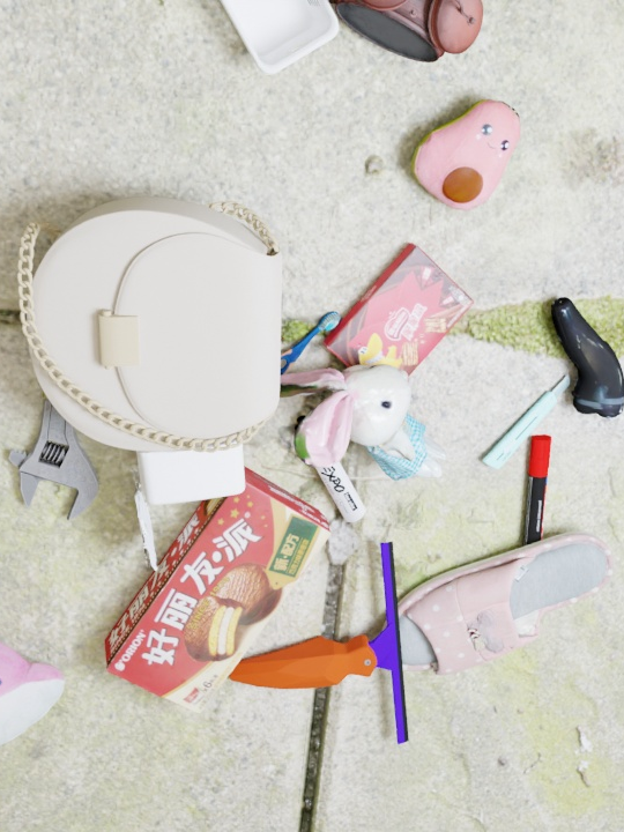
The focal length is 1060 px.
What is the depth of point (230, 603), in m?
1.032
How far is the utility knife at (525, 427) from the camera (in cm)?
113.4
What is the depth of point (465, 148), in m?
0.977
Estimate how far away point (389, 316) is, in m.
1.040
